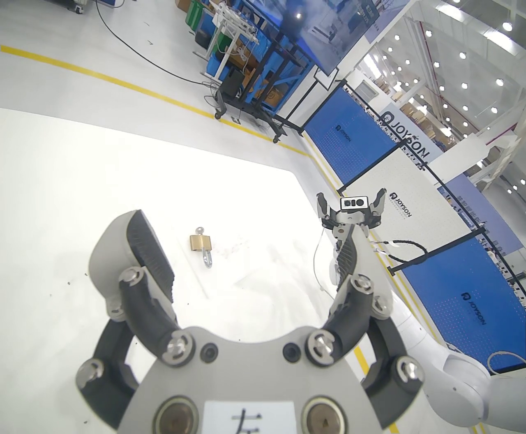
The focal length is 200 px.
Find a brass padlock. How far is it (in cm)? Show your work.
Location: (199, 241)
Edges: (191, 249), (211, 246)
Size in pixels = √((211 − 191)² + (249 − 246)²) = 20 px
True size ≈ 4.5 cm
Distance = focal length × true size ÷ size in pixels = 200 × 4.5 ÷ 20 = 45.0 cm
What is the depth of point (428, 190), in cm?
241.5
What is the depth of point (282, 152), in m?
2.81
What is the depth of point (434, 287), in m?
2.38
